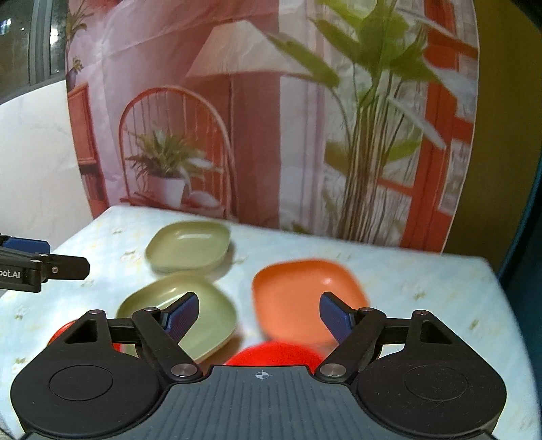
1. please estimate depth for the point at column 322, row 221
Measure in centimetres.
54.8 cm
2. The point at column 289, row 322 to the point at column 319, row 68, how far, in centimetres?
43.2 cm
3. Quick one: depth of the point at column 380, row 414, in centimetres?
3.8 cm
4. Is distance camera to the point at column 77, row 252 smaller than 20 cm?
no
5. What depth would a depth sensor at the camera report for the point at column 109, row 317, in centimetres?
31.5 cm
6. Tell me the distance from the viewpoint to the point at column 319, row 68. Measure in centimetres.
38.3 cm
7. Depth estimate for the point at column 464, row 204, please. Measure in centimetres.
38.7 cm
